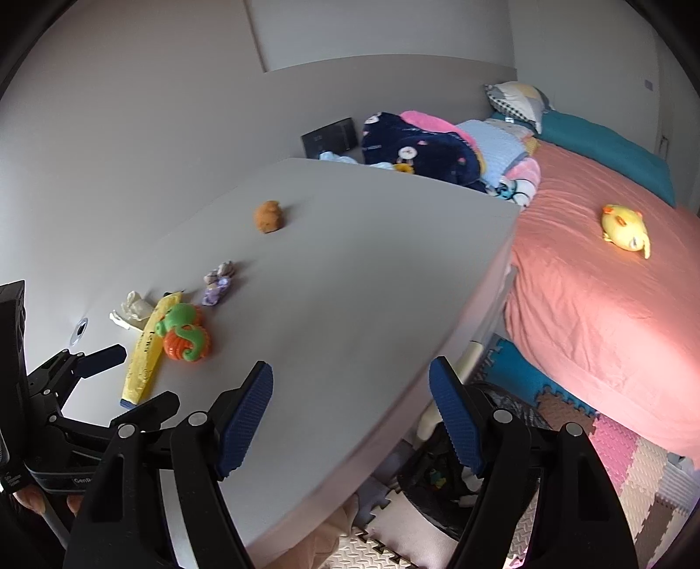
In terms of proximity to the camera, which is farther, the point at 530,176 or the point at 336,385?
the point at 530,176

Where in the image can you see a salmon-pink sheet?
(591, 306)

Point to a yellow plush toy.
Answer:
(626, 228)

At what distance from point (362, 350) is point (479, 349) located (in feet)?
1.335

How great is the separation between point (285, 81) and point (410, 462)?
92.5cm

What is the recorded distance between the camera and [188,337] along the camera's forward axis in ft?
0.680

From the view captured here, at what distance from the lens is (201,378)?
0.667 ft

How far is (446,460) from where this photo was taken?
0.684 m

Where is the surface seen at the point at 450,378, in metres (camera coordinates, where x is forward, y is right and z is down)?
(0.097, 0.039, 0.032)

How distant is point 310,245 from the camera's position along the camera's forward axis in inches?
11.69

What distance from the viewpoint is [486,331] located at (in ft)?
1.817

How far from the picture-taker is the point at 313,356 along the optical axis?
0.203 meters

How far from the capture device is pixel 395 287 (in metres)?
0.233

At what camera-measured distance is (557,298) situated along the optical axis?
0.573 meters

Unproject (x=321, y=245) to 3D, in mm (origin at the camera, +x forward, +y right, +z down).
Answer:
(293, -32, -55)

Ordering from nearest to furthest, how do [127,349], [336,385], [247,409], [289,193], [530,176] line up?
1. [247,409]
2. [336,385]
3. [127,349]
4. [289,193]
5. [530,176]

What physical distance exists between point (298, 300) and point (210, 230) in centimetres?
25.4

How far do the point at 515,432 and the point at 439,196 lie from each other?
317 mm

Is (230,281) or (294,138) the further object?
(294,138)
